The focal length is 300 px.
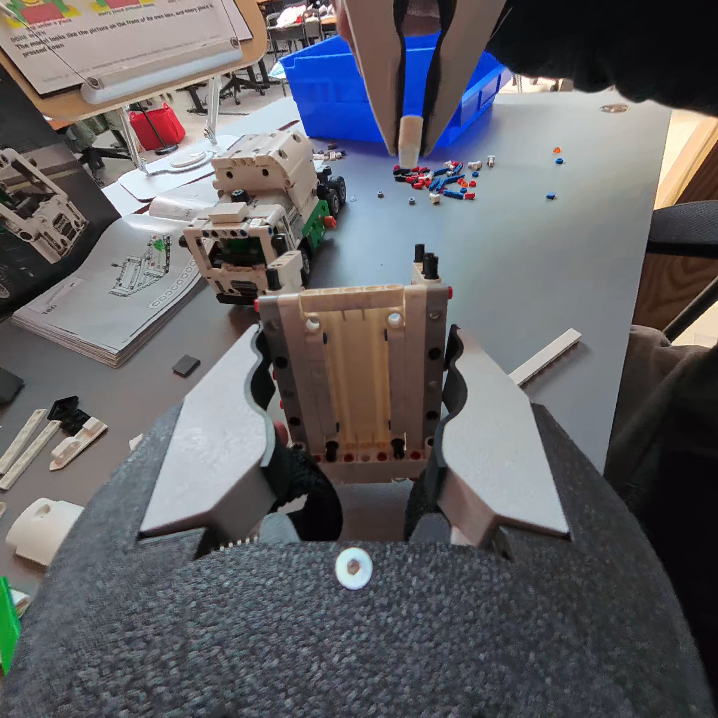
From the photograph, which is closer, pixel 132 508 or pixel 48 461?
pixel 132 508

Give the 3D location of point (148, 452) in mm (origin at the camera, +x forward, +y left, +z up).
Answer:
(74, 52, -23)

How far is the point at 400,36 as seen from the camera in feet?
0.33

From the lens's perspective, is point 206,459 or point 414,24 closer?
point 206,459

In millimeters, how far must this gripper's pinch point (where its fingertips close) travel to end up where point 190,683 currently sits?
129

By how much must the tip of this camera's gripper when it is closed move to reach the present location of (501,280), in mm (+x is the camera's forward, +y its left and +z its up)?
(97, -118, 50)

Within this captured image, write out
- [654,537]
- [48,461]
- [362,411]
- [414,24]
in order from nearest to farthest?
[362,411]
[414,24]
[48,461]
[654,537]

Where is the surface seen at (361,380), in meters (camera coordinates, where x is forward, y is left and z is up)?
(0.128, -0.001, -0.009)

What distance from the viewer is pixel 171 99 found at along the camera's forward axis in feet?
14.17

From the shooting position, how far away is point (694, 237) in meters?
0.31

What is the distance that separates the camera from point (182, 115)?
154.09 inches

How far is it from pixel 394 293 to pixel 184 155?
640 millimetres

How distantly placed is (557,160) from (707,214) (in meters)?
0.16

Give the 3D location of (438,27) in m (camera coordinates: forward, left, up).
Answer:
(0.163, -0.043, 0.180)

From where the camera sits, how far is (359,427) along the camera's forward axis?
0.14 m

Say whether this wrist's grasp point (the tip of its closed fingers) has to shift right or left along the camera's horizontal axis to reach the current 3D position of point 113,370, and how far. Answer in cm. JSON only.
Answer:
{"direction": "left", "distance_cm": 20.4}

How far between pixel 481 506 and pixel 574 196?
0.37 meters

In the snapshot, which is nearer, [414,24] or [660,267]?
[414,24]

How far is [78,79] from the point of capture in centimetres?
34.3

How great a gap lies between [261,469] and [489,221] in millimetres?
322

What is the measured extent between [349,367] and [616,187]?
0.37 metres

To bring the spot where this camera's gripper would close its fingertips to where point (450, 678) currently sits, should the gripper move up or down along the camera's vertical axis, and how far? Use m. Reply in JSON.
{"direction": "down", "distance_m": 0.056}

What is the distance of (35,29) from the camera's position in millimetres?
323

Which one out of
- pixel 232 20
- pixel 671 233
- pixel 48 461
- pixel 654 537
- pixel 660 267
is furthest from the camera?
pixel 660 267

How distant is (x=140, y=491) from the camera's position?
65mm

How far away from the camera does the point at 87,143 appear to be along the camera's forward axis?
104.20 inches
